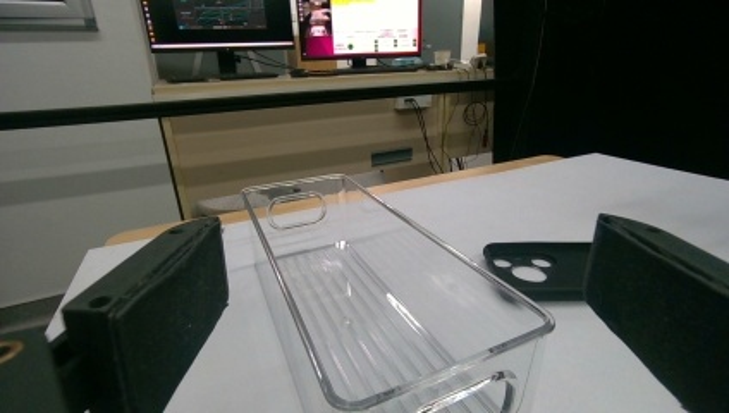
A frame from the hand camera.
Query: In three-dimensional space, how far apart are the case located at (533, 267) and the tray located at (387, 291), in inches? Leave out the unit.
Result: 5.3
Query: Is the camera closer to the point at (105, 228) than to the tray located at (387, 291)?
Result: nope
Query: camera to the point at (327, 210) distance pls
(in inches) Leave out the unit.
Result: 14.2
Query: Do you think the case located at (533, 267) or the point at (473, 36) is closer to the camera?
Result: case located at (533, 267)
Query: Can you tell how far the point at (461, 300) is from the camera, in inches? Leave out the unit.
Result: 8.4
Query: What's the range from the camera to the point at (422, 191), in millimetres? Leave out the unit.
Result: 530
